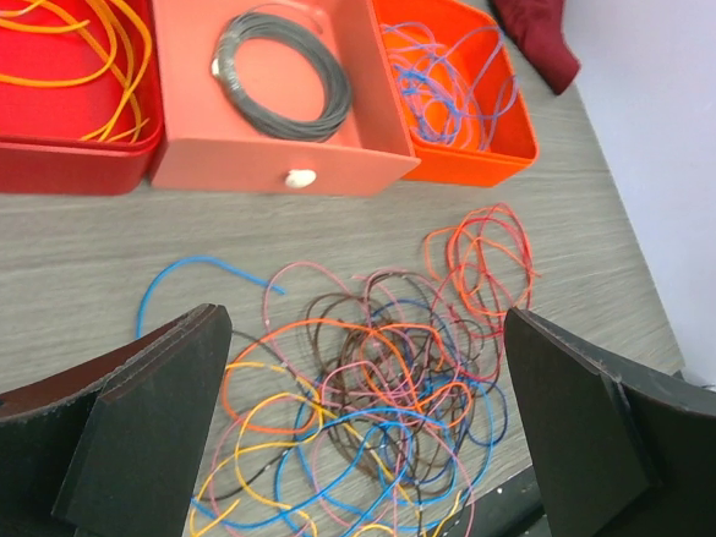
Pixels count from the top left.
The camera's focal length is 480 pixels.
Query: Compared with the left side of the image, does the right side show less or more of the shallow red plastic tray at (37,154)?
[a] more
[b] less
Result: [b]
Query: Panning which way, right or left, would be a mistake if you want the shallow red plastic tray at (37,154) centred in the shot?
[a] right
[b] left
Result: [a]
